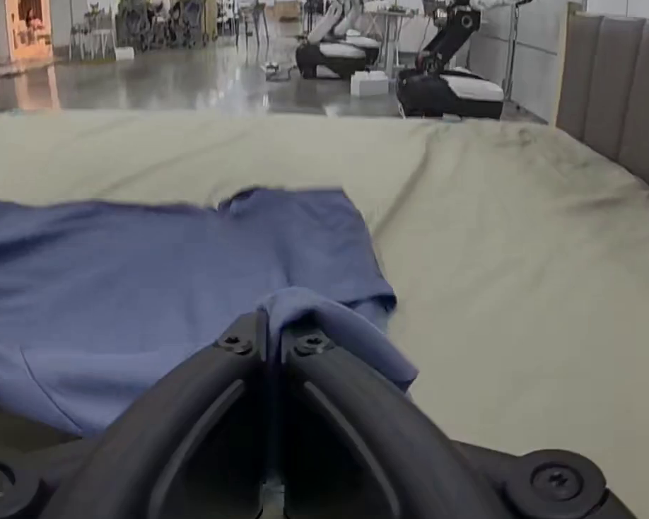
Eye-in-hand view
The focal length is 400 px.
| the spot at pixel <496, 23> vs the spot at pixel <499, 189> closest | the spot at pixel <499, 189> |
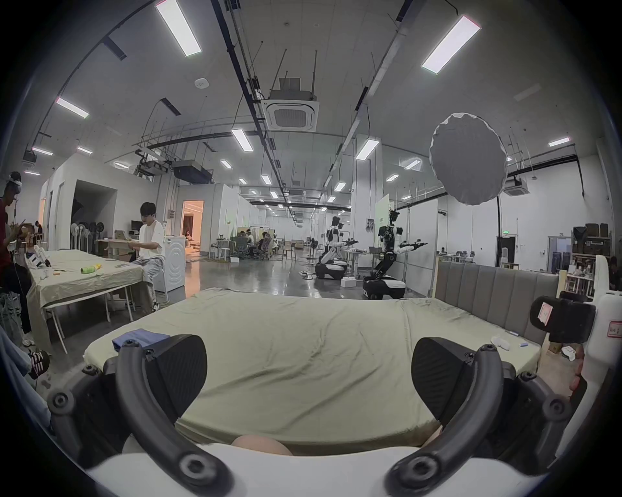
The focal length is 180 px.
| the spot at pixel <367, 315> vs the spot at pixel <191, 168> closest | the spot at pixel <367, 315> |
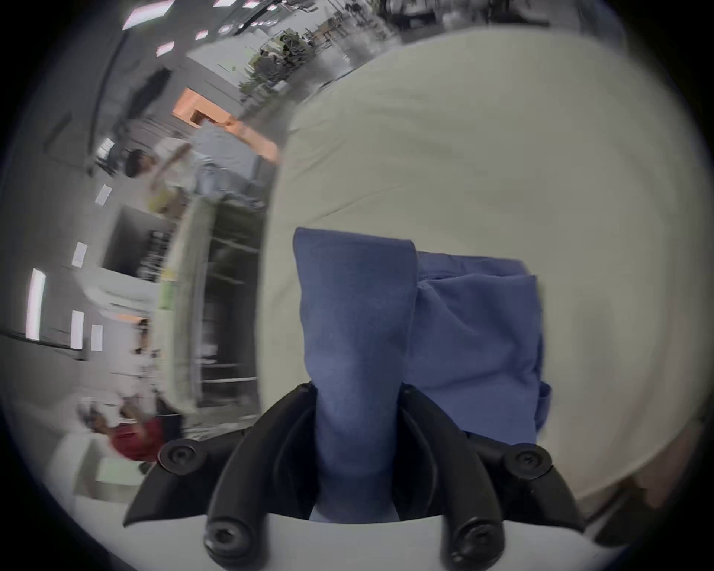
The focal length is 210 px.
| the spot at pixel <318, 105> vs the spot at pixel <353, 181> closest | the spot at pixel <353, 181> |
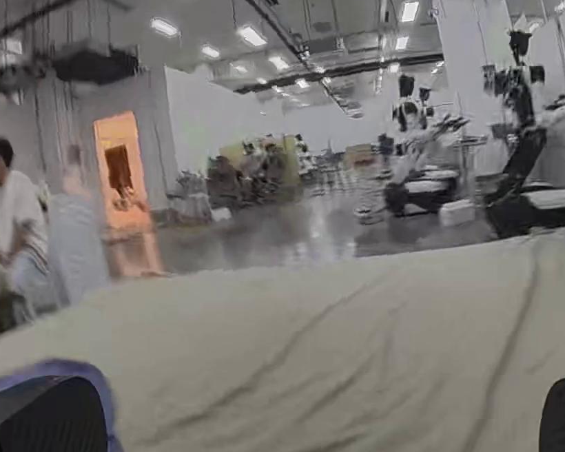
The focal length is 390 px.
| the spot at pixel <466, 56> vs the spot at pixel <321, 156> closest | the spot at pixel <466, 56> |
